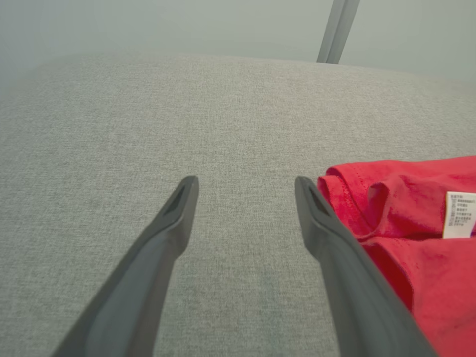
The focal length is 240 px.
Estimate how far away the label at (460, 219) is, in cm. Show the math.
Physical span ≈ 3.1 cm
Endpoints: (459, 237), (463, 192)
Span in pixels = √((463 - 459)² + (237 - 192)²) = 45 px
Distance from the camera = focal length · physical span / span in pixels = 240 · 3.1 / 45 = 16.5 cm
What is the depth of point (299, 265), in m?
0.152
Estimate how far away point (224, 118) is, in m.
0.249
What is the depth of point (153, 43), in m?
0.669
